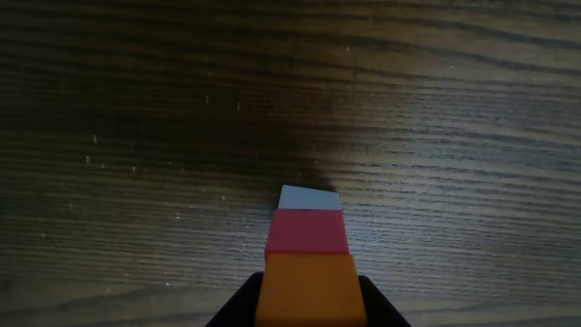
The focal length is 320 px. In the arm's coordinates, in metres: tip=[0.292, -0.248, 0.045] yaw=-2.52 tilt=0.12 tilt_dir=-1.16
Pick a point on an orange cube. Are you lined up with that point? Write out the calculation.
Orange cube: pixel (310, 299)
Where the gripper would land: (306, 212)
Offset right in the picture ≈ 0.000 m
Offset up in the picture ≈ 0.011 m (measured in the arm's xy plane; from this camera angle, the point appears below the landing spot)
Picture right, in the arm's axes = (cos(yaw), sin(yaw)) = (cos(-2.52), sin(-2.52)) = (-0.813, -0.582)
Picture up, in the arm's axes = (-sin(yaw), cos(yaw)) = (0.582, -0.813)
Move = offset right × picture right + offset up × picture up = 0.000 × (-0.813, -0.582) + 0.011 × (0.582, -0.813) = (0.006, -0.009) m
New position = tip + move = (0.292, -0.248) + (0.006, -0.009) = (0.298, -0.257) m
Length of the move = √(0.006² + (-0.009)²) = 0.011 m
Lined up (within 0.02 m)? 0.011 < 0.02, so yes
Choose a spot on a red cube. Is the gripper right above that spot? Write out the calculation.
Red cube: pixel (307, 232)
Where the gripper would land: (306, 212)
Offset right in the picture ≈ 0.000 m
Offset up in the picture ≈ 0.011 m (measured in the arm's xy plane; from this camera angle, the point appears below the landing spot)
Picture right, in the arm's axes = (cos(yaw), sin(yaw)) = (cos(-2.52), sin(-2.52)) = (-0.813, -0.582)
Picture up, in the arm's axes = (-sin(yaw), cos(yaw)) = (0.582, -0.813)
Move = offset right × picture right + offset up × picture up = 0.000 × (-0.813, -0.582) + 0.011 × (0.582, -0.813) = (0.006, -0.009) m
New position = tip + move = (0.292, -0.248) + (0.006, -0.009) = (0.298, -0.257) m
Length of the move = √(0.006² + (-0.009)²) = 0.011 m
Lined up (within 0.02 m)? 0.011 < 0.02, so yes
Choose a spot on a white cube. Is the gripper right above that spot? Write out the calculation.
White cube: pixel (310, 198)
Where the gripper would land: (306, 212)
Offset right in the picture ≈ 0.001 m
Offset up in the picture ≈ 0.010 m
Picture right, in the arm's axes = (cos(yaw), sin(yaw)) = (cos(-2.52), sin(-2.52)) = (-0.813, -0.582)
Picture up, in the arm's axes = (-sin(yaw), cos(yaw)) = (0.582, -0.813)
Move = offset right × picture right + offset up × picture up = 0.001 × (-0.813, -0.582) + 0.010 × (0.582, -0.813) = (0.005, -0.009) m
New position = tip + move = (0.292, -0.248) + (0.005, -0.009) = (0.297, -0.257) m
Length of the move = √(0.005² + (-0.009)²) = 0.010 m
Lined up (within 0.02 m)? 0.010 < 0.02, so yes
